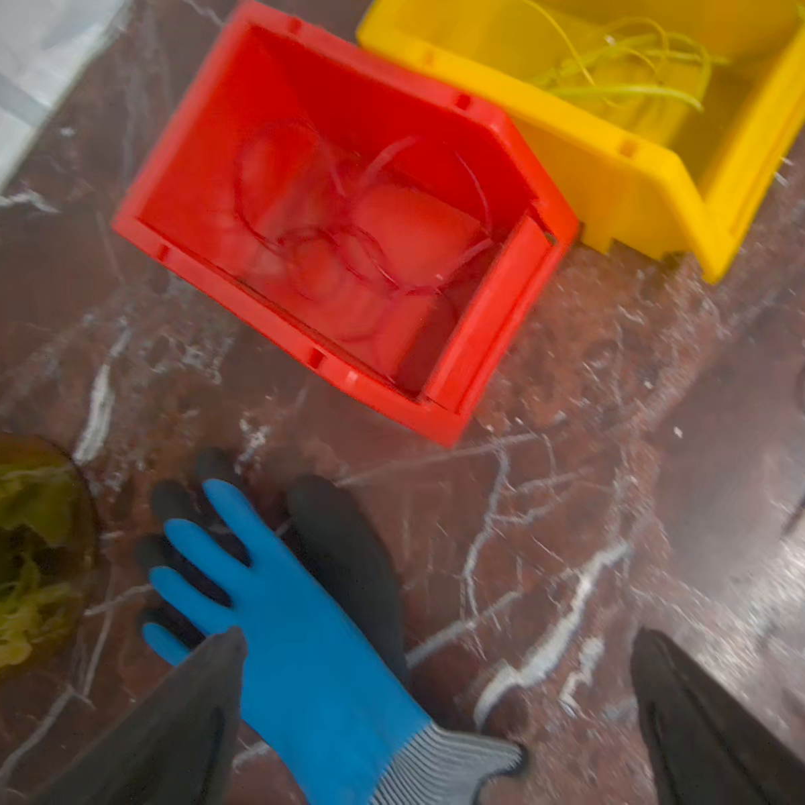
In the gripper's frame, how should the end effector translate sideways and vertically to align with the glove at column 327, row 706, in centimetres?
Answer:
Left by 5.0 centimetres, then down by 12.7 centimetres
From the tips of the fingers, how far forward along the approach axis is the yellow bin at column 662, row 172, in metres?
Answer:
0.117 metres
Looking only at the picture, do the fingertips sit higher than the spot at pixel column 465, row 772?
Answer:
Yes
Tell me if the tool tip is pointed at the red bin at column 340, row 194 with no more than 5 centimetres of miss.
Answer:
No
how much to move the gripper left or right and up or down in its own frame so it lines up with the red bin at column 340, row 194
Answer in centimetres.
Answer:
Left by 5.7 centimetres, then up by 6.9 centimetres
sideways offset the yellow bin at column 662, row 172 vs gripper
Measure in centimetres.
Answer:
Right by 8.2 centimetres
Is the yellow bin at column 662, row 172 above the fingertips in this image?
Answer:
Yes
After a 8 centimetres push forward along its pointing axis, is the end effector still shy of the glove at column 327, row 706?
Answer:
No
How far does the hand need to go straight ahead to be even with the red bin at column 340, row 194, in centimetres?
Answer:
23.3 centimetres
